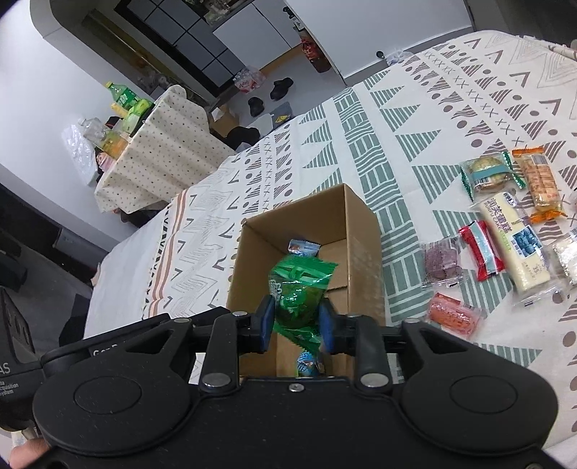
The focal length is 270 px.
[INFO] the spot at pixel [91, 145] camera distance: 54.2 inches
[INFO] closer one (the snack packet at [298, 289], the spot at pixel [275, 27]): the snack packet at [298, 289]
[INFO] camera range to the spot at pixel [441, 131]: 13.6 inches
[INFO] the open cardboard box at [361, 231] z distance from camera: 10.3 inches
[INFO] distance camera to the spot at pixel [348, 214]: 9.9 inches
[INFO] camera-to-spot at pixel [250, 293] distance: 12.9 inches
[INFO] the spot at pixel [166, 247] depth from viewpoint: 28.6 inches
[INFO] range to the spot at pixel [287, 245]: 15.3 inches
